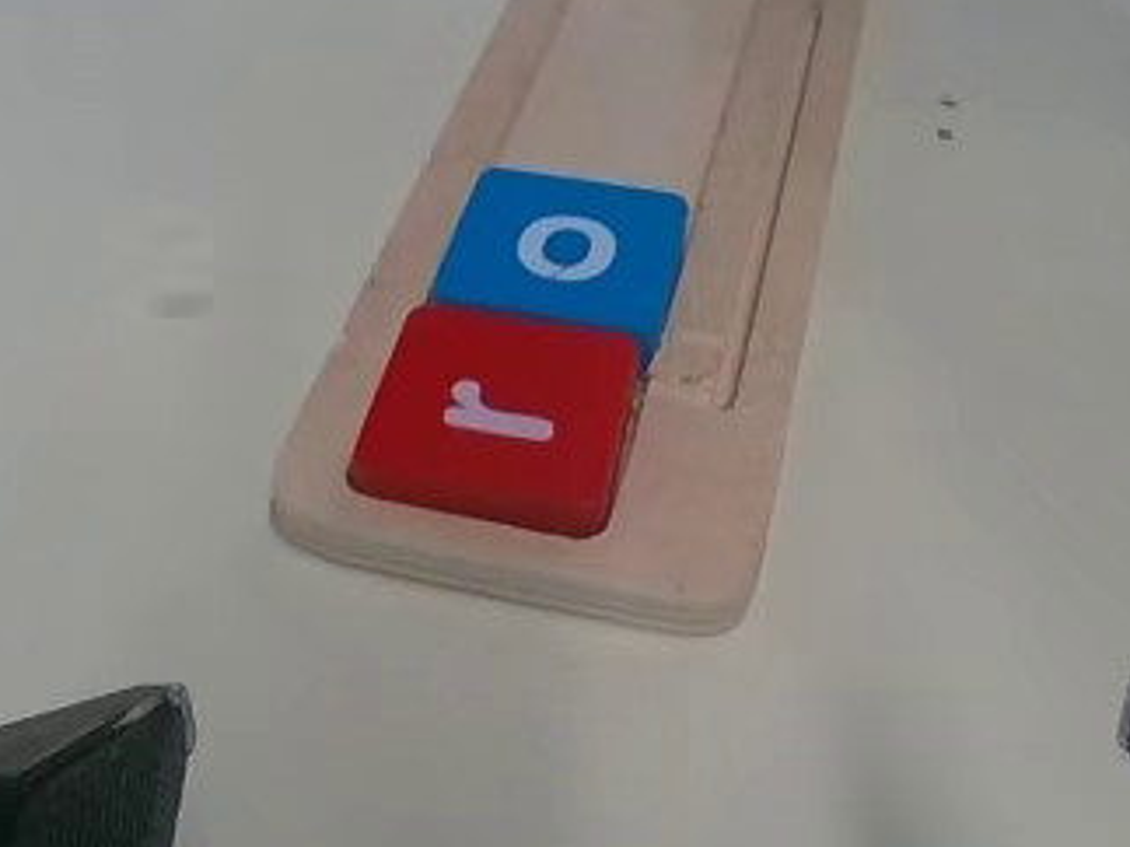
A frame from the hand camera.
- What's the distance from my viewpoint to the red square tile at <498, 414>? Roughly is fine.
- It's about 17 cm away.
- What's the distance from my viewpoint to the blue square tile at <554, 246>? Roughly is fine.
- It's about 19 cm away.
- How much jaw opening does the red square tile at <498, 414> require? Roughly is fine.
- About 3 cm.
